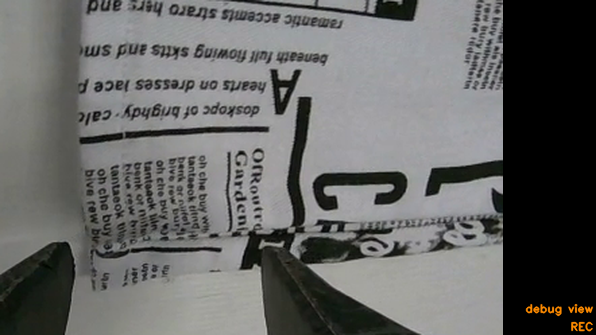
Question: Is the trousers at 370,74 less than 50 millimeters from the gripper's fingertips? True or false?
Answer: False.

